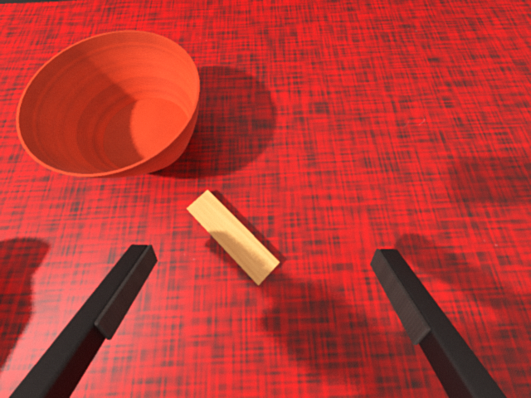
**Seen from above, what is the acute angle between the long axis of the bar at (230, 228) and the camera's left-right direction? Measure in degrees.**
44°

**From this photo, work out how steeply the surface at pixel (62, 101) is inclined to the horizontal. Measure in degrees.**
65°

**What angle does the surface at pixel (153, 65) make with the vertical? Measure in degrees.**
27°

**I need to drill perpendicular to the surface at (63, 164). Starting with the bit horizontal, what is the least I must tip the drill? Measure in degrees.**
21°

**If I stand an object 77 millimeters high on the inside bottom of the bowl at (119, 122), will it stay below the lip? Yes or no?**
no

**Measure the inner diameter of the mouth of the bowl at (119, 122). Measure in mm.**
95 millimeters

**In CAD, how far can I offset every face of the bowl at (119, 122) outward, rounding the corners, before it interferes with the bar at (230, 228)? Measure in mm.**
28 millimeters

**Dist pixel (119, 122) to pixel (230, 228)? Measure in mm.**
115 millimeters

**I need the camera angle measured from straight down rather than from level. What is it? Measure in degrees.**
17°

